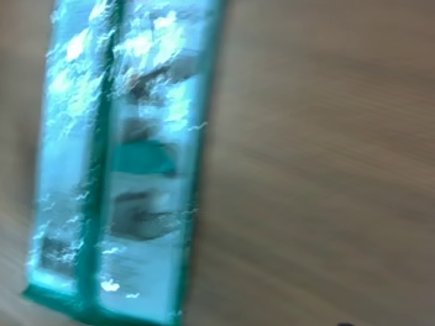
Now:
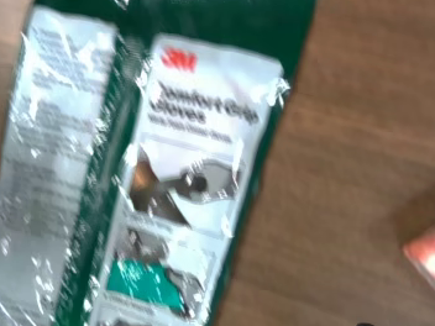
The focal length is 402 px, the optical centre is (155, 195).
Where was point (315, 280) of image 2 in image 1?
[397, 313]
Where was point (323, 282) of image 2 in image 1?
[404, 315]
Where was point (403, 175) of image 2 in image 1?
out of view
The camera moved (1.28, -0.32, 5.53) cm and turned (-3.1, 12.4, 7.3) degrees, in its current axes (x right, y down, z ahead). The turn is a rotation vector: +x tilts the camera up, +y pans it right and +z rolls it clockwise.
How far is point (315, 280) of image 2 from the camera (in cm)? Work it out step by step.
Match in image 1: (397, 313)
Lens distortion: small
Corrected for the turn = (397, 313) rotated by (3.1, -12.4, -7.3) degrees = (299, 256)
Shift in y = 256 − 280 = -24 px
Pixels from centre = 256 − 195 = 61 px
Depth = (focal length × move down − pixels from centre × move ahead) / shift = (402 × (-0.32) − 61 × 5.53) / (-24) = (-128.64 − 337.33) / (-24) = -465.97 / (-24) = 19.4 cm
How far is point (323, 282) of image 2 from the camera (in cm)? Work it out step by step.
Match in image 1: (404, 315)
Lens distortion: small
Corrected for the turn = (404, 315) rotated by (3.1, -12.4, -7.3) degrees = (304, 257)
Shift in y = 257 − 282 = -25 px
Pixels from centre = 257 − 195 = 62 px
Depth = (focal length × move down − pixels from centre × move ahead) / shift = (402 × (-0.32) − 62 × 5.53) / (-25) = (-128.64 − 342.86) / (-25) = -471.5 / (-25) = 18.9 cm
